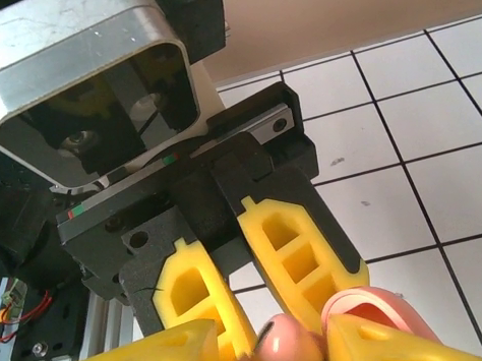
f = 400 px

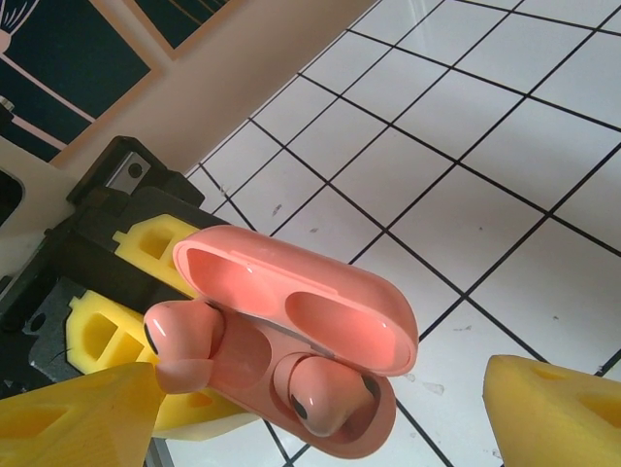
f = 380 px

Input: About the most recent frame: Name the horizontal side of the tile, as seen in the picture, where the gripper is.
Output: Left
